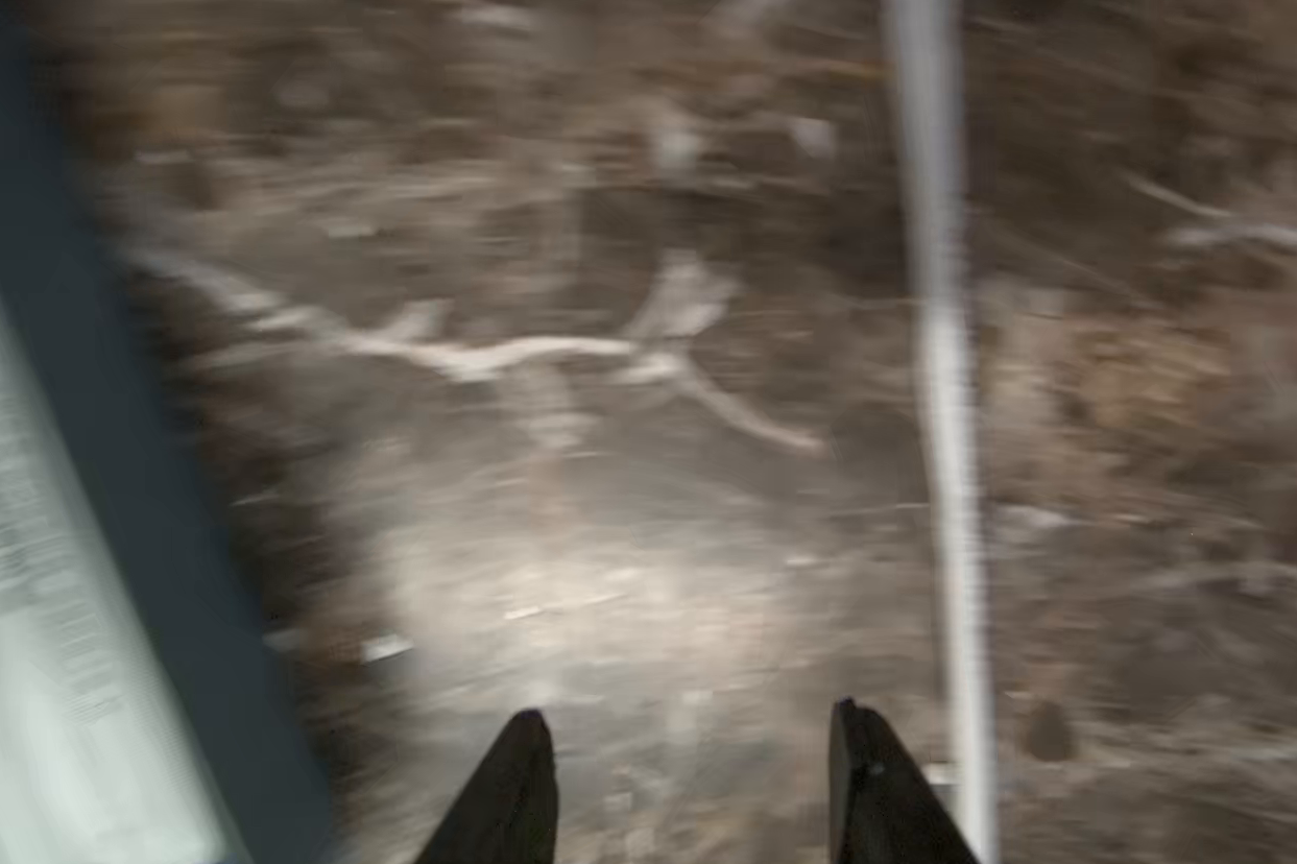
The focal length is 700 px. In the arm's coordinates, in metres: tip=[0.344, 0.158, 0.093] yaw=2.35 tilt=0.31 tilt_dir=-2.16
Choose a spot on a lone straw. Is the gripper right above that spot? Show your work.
Lone straw: at (942, 298)
Where the gripper would land: (710, 495)
Offset right in the image ≈ 0.053 m
Offset up in the image ≈ 0.047 m
Image right, in the arm's axes = (cos(yaw), sin(yaw)) = (cos(2.35), sin(2.35)) = (-0.703, 0.711)
Image up, in the arm's axes = (-sin(yaw), cos(yaw)) = (-0.711, -0.703)
Move = offset right × image right + offset up × image up = 0.053 × (-0.703, 0.711) + 0.047 × (-0.711, -0.703) = (-0.071, 0.005) m
Target = tip + move = (0.344, 0.158) + (-0.071, 0.005) = (0.273, 0.163) m
Distance to move = √((-0.071)² + 0.005²) = 0.071 m
Lined up (within 0.02 m)? 0.071 ≥ 0.02, so no
